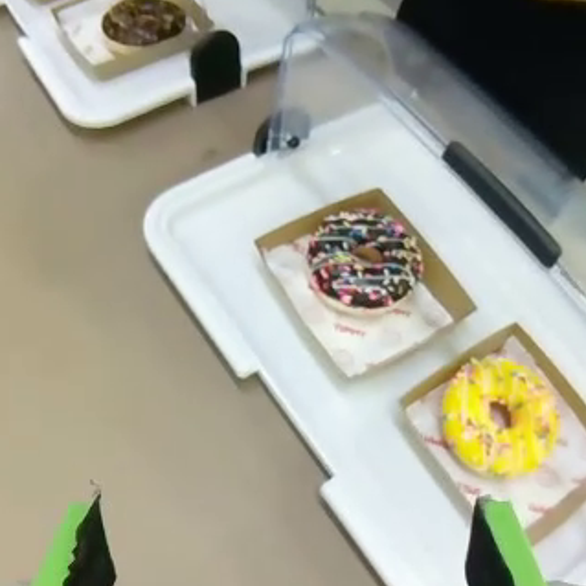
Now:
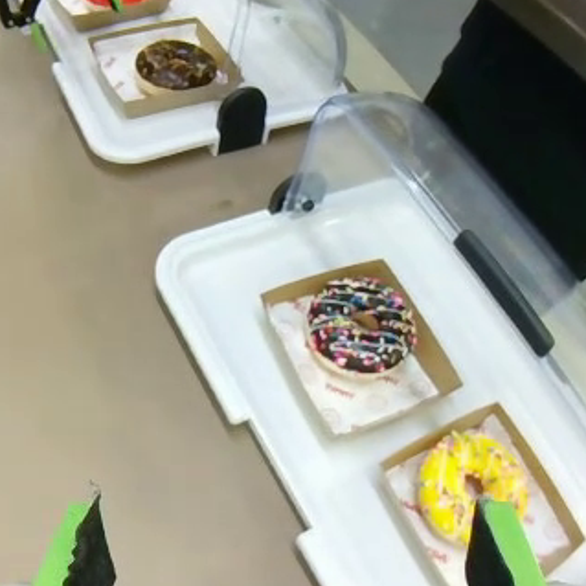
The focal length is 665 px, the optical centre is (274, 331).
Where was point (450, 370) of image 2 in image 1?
[462, 294]
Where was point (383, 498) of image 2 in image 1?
[406, 436]
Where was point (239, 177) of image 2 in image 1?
[221, 124]
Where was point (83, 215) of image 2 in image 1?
[66, 186]
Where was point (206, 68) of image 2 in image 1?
[174, 19]
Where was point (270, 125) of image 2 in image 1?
[247, 67]
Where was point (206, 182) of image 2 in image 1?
[188, 134]
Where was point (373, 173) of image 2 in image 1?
[357, 100]
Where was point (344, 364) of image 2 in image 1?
[350, 302]
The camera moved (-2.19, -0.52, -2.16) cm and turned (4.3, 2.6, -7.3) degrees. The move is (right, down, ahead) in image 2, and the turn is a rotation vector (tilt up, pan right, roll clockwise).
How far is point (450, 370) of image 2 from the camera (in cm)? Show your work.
In image 1: (462, 294)
Lens distortion: small
Corrected for the turn = (462, 294) rotated by (-4.3, -2.6, 7.3) degrees = (430, 366)
Shift in x = 430 - 450 = -20 px
Pixels from centre = 430 - 274 = 156 px
Depth = (focal length * move right - pixels from centre * move ahead) / shift = (665 * (-2.19) - 156 * (-2.16)) / (-20) = (-1456.35 - (-336.96)) / (-20) = -1119.39 / (-20) = 56.0 cm
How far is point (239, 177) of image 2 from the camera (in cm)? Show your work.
In image 1: (221, 124)
Lens distortion: too large to triangulate
Depth by eye ~ 66.9 cm
